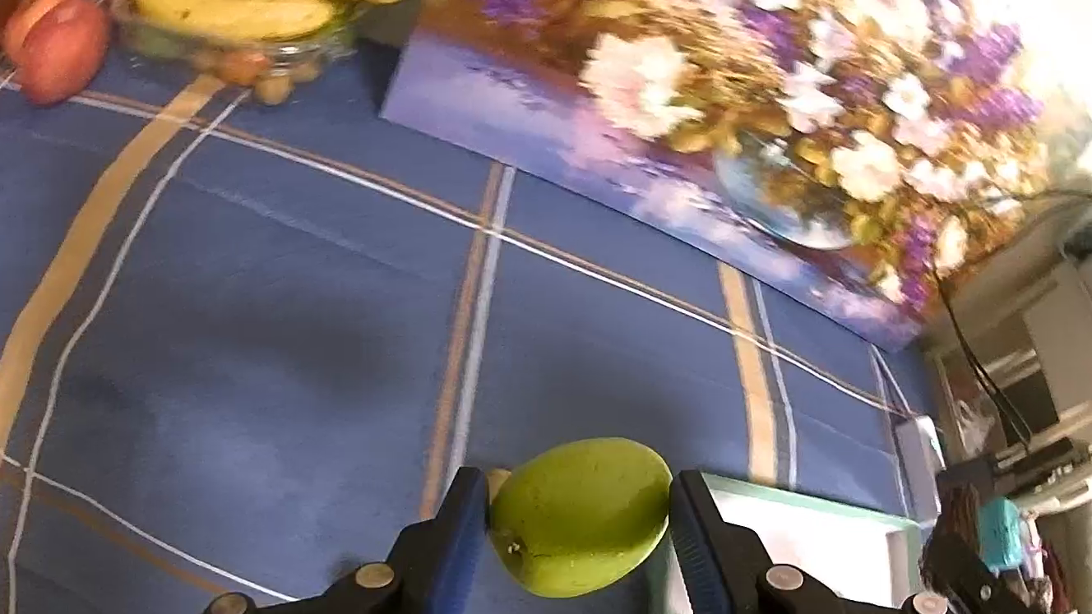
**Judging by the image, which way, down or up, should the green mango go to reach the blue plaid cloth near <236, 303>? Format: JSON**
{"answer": "up"}

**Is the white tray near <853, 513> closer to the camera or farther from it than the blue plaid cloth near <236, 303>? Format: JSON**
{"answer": "farther"}

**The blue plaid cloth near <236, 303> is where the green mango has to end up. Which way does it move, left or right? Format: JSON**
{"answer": "left"}

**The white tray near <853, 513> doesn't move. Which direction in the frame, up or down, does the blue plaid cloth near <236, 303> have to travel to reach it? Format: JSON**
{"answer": "down"}

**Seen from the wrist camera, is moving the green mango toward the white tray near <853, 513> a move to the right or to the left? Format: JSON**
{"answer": "right"}

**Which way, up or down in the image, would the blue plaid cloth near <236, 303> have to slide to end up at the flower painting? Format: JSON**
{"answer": "up"}

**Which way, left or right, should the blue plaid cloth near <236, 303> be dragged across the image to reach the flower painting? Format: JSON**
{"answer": "right"}

